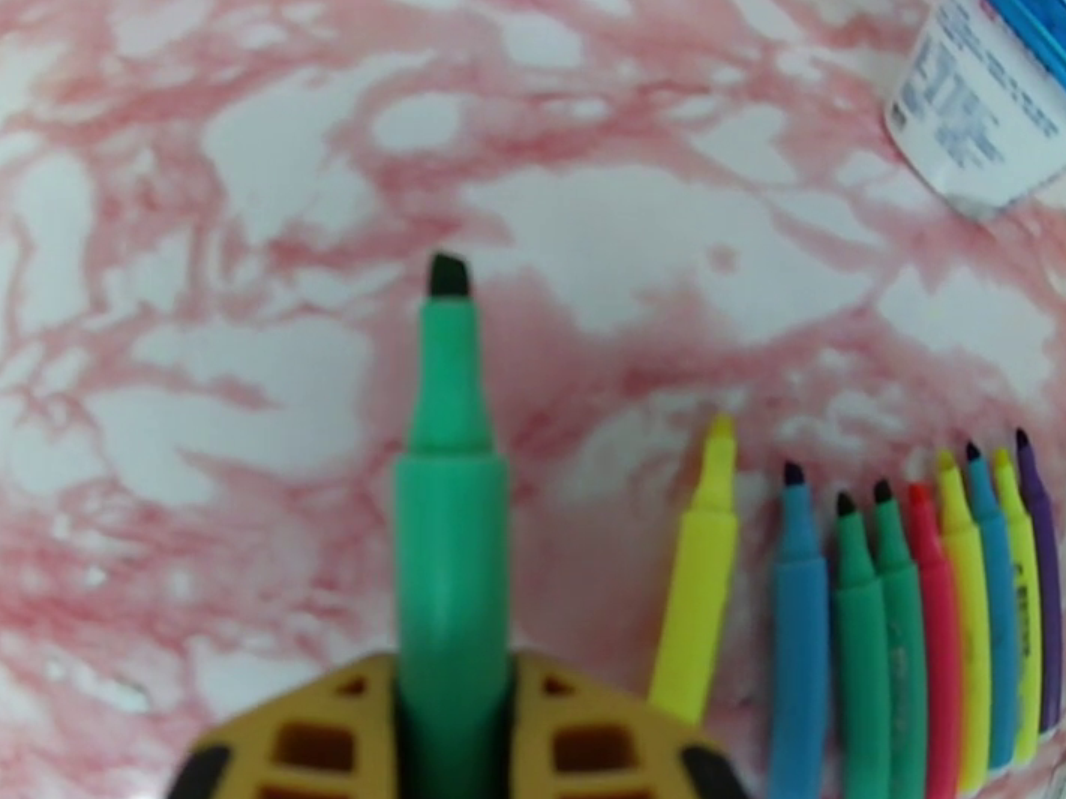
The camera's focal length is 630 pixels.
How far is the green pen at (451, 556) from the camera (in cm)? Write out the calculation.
Actual size ≈ 1.4 cm
Endpoints: (395, 556), (509, 556)
Apparent size = 509 - 395 = 114 px
Distance = focal length * actual size / apparent size = 630 * 1.4 / 114 = 7.7 cm
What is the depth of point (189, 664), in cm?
14.3
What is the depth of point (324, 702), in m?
0.073
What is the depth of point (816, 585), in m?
0.132
